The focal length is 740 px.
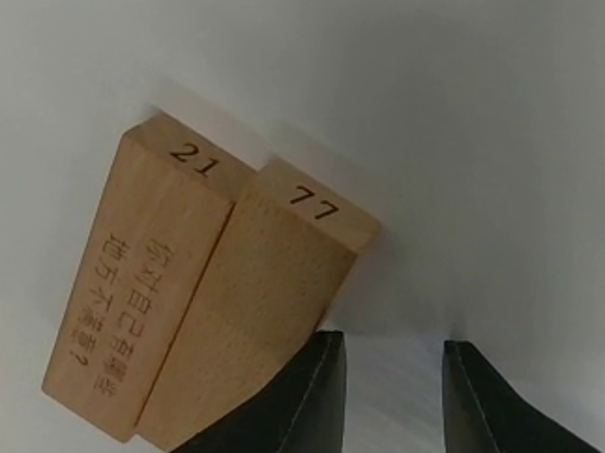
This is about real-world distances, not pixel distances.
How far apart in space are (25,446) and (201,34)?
0.451 feet

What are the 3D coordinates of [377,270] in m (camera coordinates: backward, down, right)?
(-0.146, 0.009, 0.015)

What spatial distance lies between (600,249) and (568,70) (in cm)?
3.3

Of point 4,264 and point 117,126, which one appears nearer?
point 117,126

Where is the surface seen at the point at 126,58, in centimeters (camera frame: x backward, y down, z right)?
(-15.0, -3.3, -3.4)

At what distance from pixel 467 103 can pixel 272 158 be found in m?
0.040

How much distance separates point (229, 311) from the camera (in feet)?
0.486

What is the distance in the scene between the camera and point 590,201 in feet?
0.405

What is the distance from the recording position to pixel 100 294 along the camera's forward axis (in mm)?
160

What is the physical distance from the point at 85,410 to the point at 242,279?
6.1cm

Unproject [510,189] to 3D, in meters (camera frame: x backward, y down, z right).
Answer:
(-0.128, -0.007, 0.037)

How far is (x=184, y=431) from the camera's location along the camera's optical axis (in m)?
0.168

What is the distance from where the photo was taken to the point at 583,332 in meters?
0.134

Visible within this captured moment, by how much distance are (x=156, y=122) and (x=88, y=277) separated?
3.6 cm

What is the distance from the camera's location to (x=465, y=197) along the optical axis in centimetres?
13.3

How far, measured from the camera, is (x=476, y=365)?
118mm

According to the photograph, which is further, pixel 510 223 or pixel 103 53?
pixel 103 53

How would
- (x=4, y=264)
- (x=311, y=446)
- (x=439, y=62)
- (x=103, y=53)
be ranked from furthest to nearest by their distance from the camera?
(x=4, y=264)
(x=103, y=53)
(x=439, y=62)
(x=311, y=446)

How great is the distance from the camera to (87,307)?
0.536 ft

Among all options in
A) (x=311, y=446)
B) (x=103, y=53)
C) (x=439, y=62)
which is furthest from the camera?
(x=103, y=53)

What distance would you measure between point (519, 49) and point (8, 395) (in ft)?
0.542

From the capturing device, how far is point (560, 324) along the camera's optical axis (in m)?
0.135

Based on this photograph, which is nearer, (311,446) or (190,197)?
(311,446)
